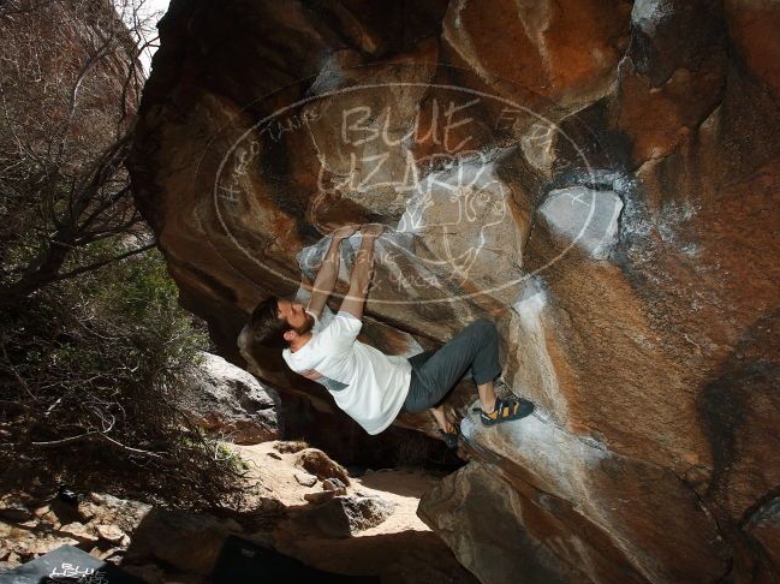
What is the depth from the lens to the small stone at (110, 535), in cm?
392.6
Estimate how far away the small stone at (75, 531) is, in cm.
382.8
